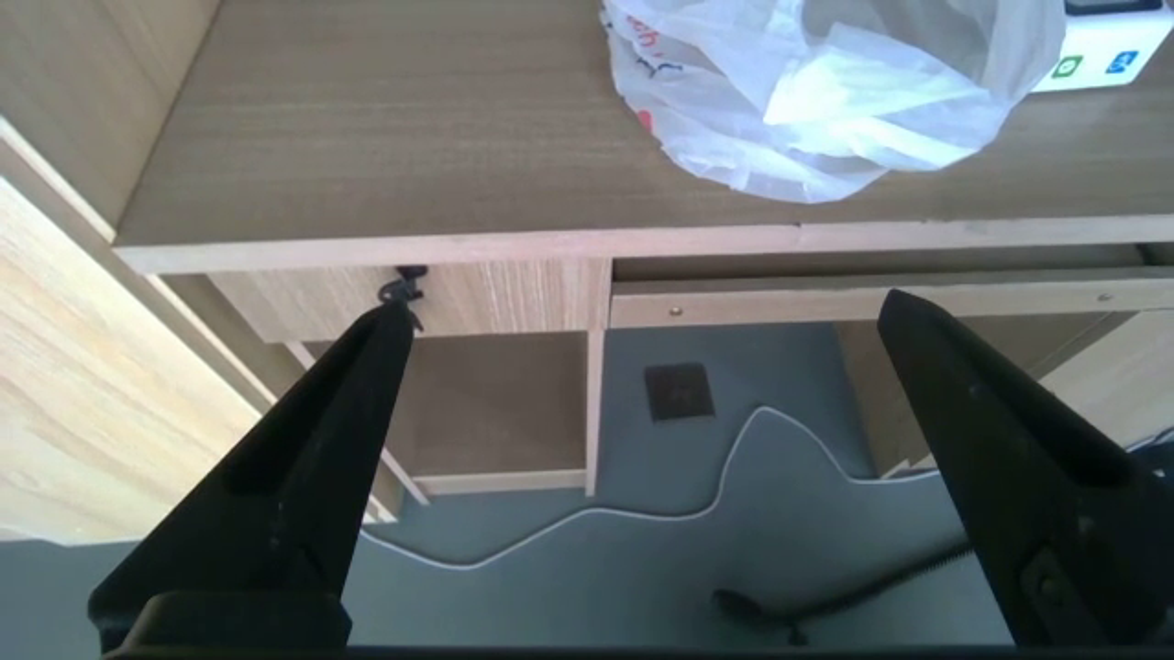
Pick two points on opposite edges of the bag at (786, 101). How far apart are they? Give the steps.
Actual span ~ 23.3 cm
Endpoints: (626, 101), (1017, 101)
Apparent span = 1017 - 626 = 391 px
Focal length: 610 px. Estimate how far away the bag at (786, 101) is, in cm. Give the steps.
Depth = focal length * actual span / apparent span = 610 * 23.3 / 391 = 36.4 cm
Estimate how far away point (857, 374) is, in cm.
109.6
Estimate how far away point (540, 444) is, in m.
0.93
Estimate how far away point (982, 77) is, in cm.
35.5
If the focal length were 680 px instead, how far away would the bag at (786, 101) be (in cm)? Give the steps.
Depth = focal length * actual span / apparent span = 680 * 23.3 / 391 = 40.5 cm
